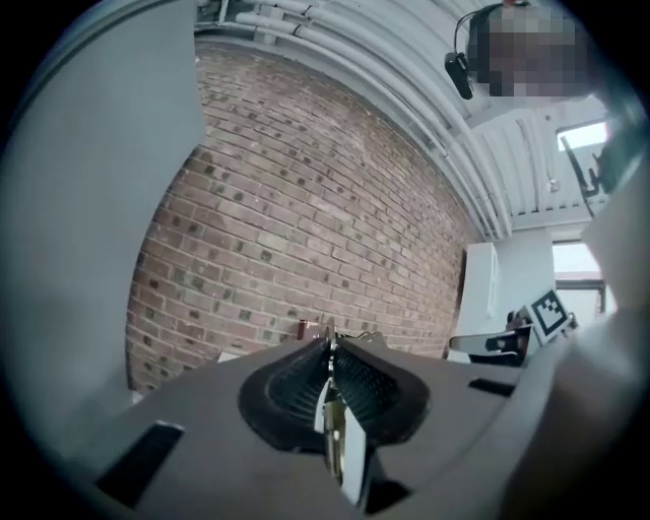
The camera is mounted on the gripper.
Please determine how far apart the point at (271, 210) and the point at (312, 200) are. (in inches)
7.1
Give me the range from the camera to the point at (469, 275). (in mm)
1148
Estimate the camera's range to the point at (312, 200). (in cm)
63.3
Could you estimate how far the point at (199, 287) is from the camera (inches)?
17.3
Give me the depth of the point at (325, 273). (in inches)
25.4
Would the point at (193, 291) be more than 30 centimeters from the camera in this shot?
yes
